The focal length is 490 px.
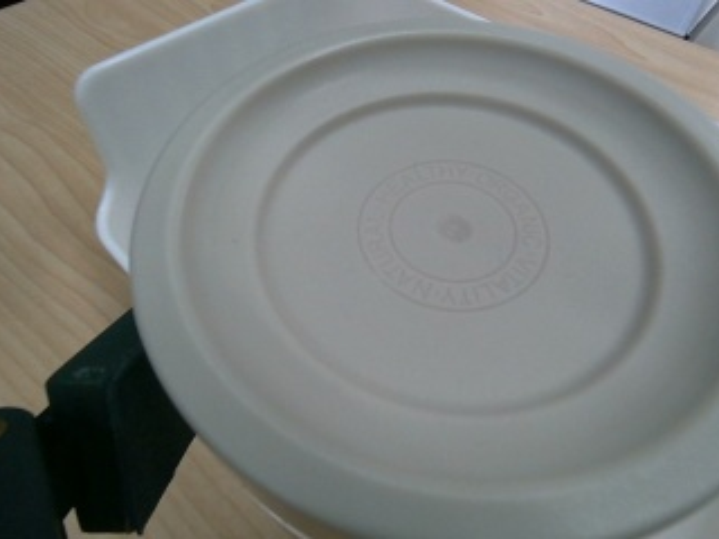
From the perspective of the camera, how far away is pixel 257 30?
20.3cm

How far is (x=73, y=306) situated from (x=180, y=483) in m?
0.095

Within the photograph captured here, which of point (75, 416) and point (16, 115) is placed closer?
point (75, 416)

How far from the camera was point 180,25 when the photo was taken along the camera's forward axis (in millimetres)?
353

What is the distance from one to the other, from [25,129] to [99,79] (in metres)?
0.167

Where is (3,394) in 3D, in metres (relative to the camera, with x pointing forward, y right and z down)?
(0.192, -0.136, 0.048)

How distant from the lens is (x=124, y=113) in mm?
170

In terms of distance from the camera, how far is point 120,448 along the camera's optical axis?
0.068m

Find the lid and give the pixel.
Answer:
[459, 270]

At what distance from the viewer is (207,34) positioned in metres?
0.185

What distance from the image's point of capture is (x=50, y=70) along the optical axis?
32.1 centimetres

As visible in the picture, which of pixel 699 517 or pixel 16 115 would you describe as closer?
pixel 699 517

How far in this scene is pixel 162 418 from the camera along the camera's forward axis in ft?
0.258

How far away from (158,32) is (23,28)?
0.094 m

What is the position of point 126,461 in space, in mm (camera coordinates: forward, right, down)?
(70, -32, 27)

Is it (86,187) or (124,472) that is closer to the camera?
(124,472)

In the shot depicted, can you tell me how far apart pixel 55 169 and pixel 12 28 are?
16.6 centimetres

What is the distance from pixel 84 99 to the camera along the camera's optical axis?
15.8 centimetres
